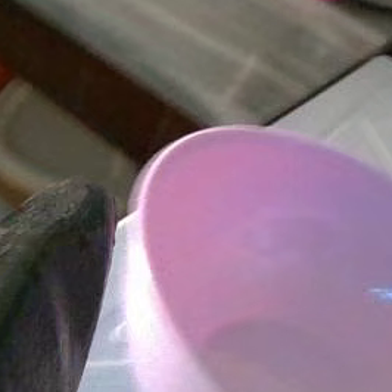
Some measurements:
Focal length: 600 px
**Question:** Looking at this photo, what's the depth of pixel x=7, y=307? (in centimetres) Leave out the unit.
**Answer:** 6.6

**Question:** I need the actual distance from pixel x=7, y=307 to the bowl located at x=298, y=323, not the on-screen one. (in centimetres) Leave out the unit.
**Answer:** 15.2

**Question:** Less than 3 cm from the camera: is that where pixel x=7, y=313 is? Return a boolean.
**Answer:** false

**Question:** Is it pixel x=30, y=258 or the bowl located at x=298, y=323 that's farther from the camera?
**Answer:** bowl located at x=298, y=323

